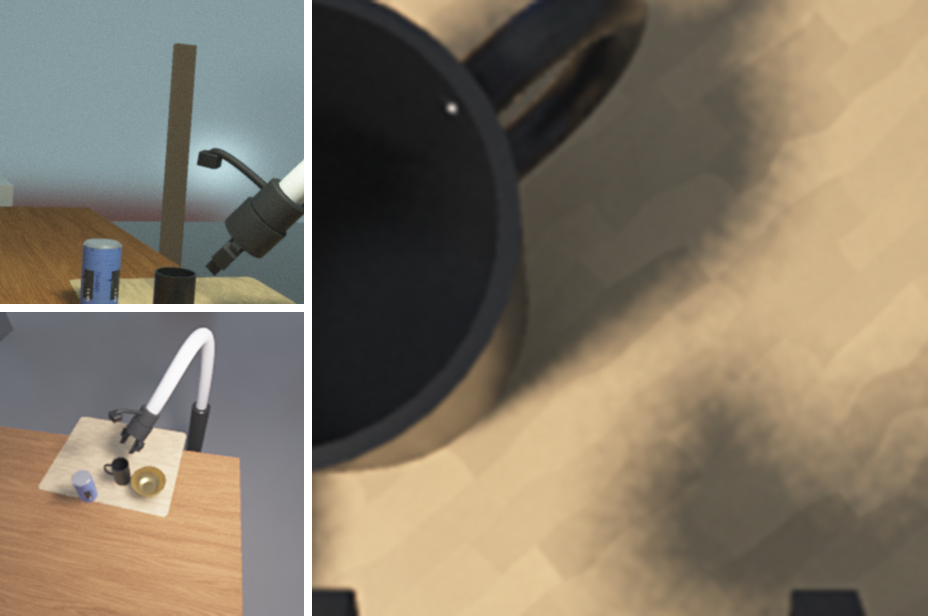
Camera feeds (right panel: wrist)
### Tell me the distance from the viewpoint to the point at 712,215.
A) 17.0 cm
B) 27.0 cm
B)

### What's the z-distance of the point at 390,325 from the camera?
A) 120.4 cm
B) 55.9 cm
C) 25.9 cm
C)

### In this picture, how far from the camera is the point at 852,120?
A) 27.4 cm
B) 17.2 cm
C) 43.8 cm
A)

### How far is the point at 765,504 from me, looking through this camera?
A) 26.4 cm
B) 39.8 cm
C) 60.0 cm
A)

### Tell me how far into the scene the point at 911,286 sits, measured from the camera.
A) 15.3 cm
B) 27.1 cm
B)

